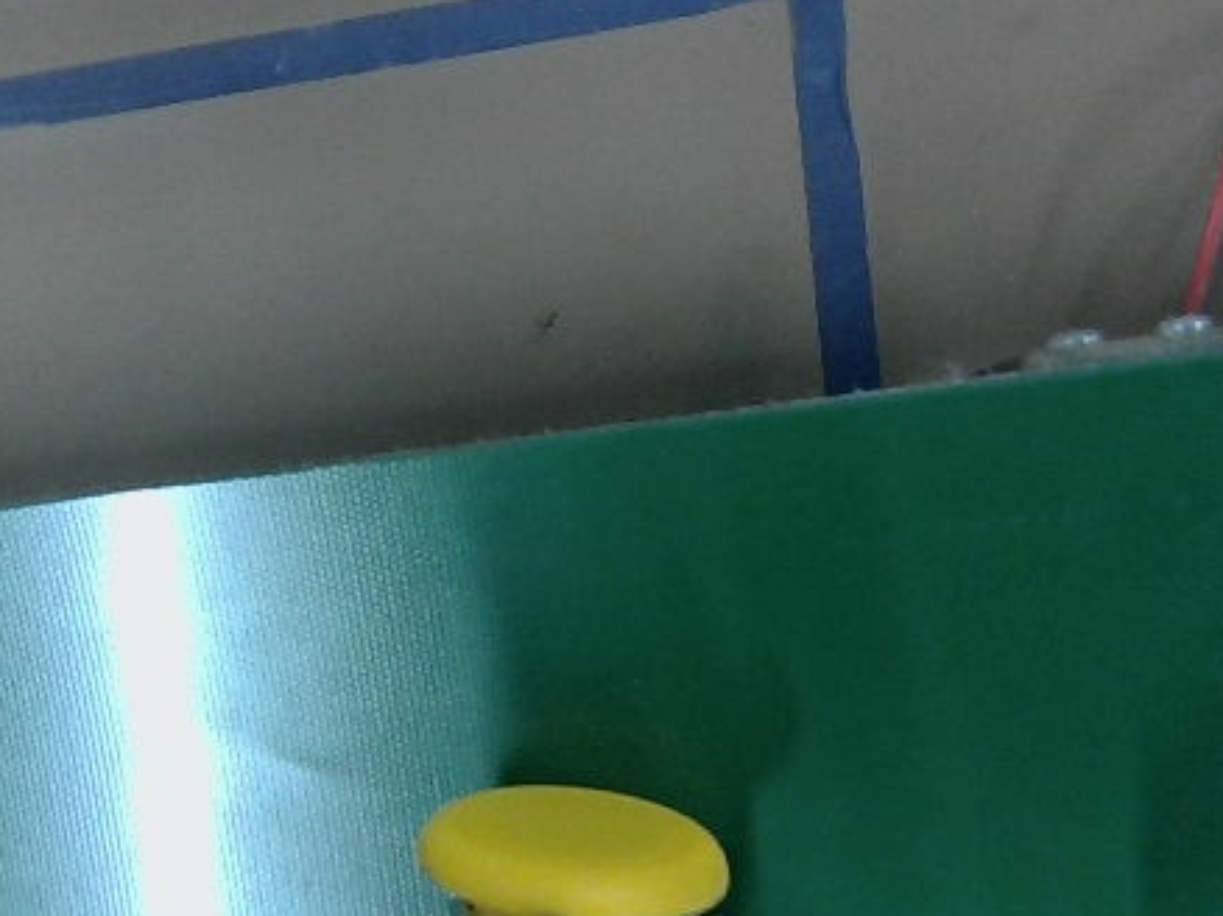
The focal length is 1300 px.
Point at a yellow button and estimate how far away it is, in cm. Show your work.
Location: (557, 869)
Opposite edges: (425, 869), (727, 869)
Size in pixels = 727 - 425 = 302 px
Physical size ~ 4.0 cm
Depth = focal length * physical size / size in pixels = 1300 * 4.0 / 302 = 17.2 cm
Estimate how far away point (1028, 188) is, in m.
0.24
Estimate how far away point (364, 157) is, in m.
0.25
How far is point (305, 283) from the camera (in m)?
0.25
